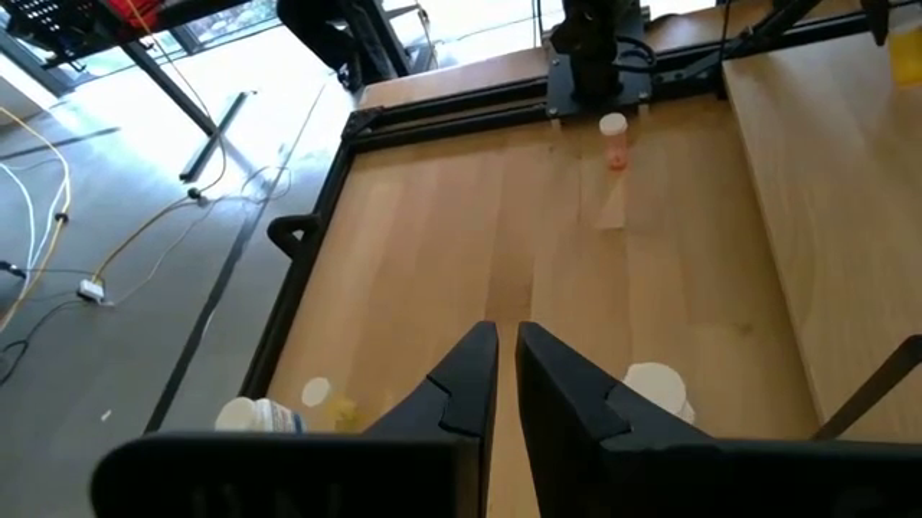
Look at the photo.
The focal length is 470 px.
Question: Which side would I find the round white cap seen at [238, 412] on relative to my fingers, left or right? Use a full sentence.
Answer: From the hand's current position, the round white cap seen at [238, 412] is to the left.

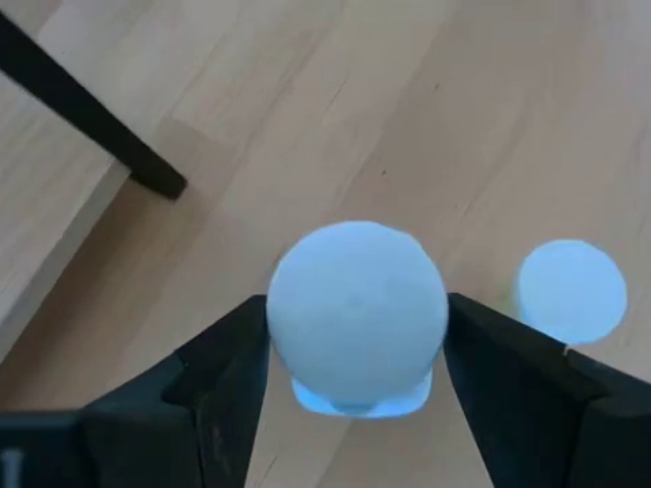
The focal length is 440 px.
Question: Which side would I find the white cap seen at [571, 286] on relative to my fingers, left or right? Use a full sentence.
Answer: From the hand's current position, the white cap seen at [571, 286] is to the right.

